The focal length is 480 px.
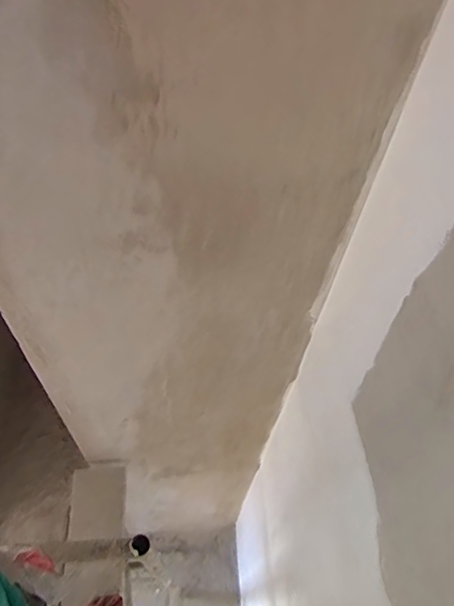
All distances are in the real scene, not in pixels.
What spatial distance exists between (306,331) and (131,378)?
16.03 inches

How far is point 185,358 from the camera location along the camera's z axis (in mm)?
977

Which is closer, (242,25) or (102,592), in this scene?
(242,25)

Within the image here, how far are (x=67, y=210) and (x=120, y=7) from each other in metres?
0.268

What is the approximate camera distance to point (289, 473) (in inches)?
47.82

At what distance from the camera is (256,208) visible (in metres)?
0.642

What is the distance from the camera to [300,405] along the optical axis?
3.483ft

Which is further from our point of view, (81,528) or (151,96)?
(81,528)

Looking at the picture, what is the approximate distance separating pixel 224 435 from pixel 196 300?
75.0 centimetres

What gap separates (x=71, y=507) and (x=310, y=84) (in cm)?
142.1

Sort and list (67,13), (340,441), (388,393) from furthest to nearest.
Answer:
(340,441), (388,393), (67,13)

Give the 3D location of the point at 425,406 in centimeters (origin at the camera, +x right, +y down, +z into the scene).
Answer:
(20.3, 10.6, 48.8)

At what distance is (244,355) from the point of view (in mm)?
1004

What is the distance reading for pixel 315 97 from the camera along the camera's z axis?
0.503m

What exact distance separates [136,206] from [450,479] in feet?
1.551

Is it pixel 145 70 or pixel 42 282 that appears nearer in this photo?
pixel 145 70

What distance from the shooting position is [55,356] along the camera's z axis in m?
0.991

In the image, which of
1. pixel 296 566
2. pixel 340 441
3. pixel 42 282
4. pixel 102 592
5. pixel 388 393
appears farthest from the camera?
pixel 102 592

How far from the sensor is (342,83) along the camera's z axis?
1.606 ft

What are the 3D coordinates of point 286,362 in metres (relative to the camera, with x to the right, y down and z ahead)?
(0.128, 0.130, 1.033)

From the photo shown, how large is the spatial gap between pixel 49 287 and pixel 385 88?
0.557m

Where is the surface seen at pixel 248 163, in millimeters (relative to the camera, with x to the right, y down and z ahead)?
(25, -168, 574)

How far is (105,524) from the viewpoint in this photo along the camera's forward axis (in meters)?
1.404
